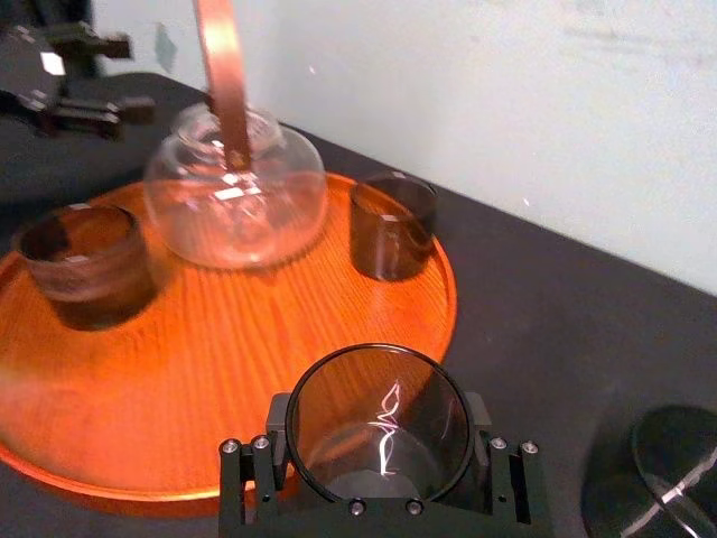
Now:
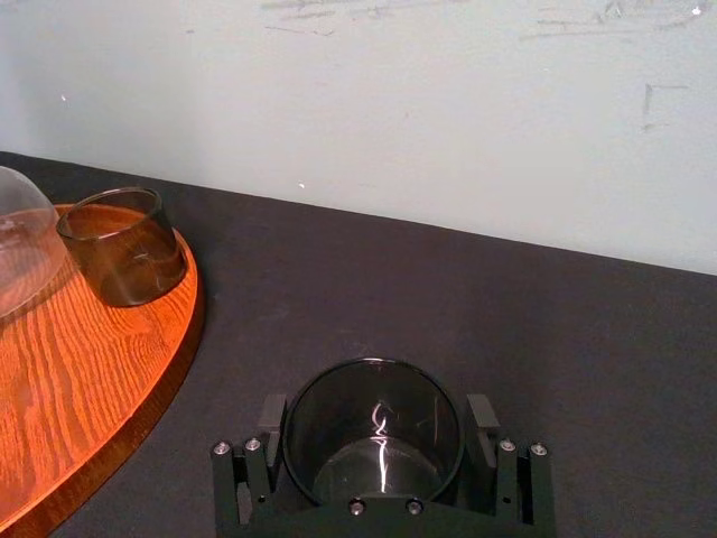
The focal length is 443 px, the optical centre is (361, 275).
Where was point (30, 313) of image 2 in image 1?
[295, 263]
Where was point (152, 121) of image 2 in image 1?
[395, 109]
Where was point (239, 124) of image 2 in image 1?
[486, 132]
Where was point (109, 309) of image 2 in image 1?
[364, 278]
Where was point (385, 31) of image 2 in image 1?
[700, 82]
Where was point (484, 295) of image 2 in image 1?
out of view
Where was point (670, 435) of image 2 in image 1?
out of view
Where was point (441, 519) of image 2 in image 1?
on the gripper
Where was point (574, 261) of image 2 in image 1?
out of view
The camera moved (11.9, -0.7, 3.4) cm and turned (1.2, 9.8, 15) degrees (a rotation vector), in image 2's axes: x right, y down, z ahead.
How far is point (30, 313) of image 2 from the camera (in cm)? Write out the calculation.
Same point in image 1: (295, 263)
Lens distortion: small
Without the rotation = (295, 263) rotated by (-1.2, -9.8, -15) degrees = (216, 300)
Parallax in x = 216 − 30 = 186 px
Pixels from centre = 216 − 361 = -145 px
Depth = (focal length × move right − pixels from centre × move ahead) ÷ parallax = (443 × 11.9 − (-145) × 3.4) ÷ 186 = (5271.7 − (-493)) ÷ 186 = 5764.7 ÷ 186 = 31.0 cm
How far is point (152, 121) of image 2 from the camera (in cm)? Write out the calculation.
Same point in image 1: (395, 109)
Lens distortion: small
Without the rotation = (395, 109) rotated by (-1.2, -9.8, -15) degrees = (277, 125)
Parallax in x = 277 − 152 = 125 px
Pixels from centre = 277 − 361 = -84 px
Depth = (focal length × move right − pixels from centre × move ahead) ÷ parallax = (443 × 11.9 − (-84) × 3.4) ÷ 125 = (5271.7 − (-285.6)) ÷ 125 = 5557.3 ÷ 125 = 44.5 cm
